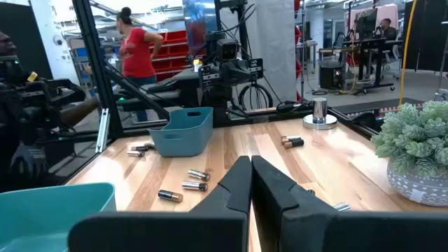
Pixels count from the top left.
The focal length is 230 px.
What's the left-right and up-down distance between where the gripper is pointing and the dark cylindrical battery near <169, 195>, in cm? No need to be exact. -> 12 cm to the left / 20 cm down
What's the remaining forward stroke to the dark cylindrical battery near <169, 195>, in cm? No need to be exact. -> ~24 cm
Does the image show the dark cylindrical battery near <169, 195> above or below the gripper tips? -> below
